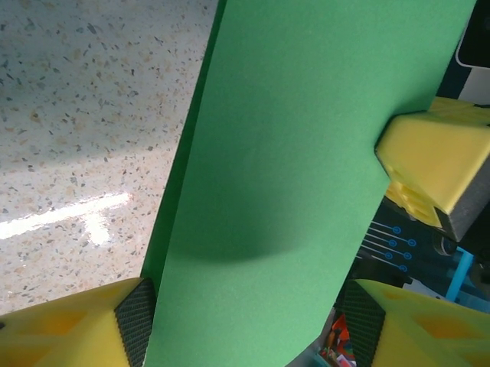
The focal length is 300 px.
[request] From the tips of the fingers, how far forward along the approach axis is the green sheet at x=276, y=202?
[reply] Around 1.4 centimeters to go.
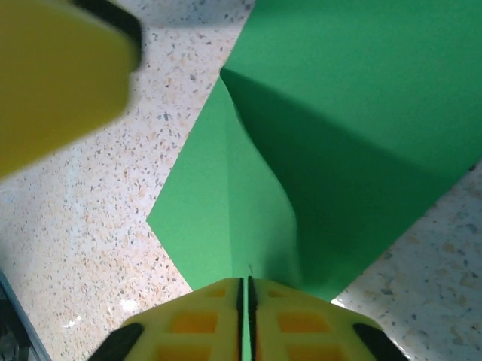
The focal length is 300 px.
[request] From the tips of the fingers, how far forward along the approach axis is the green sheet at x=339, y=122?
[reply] Around 3.2 centimeters to go.
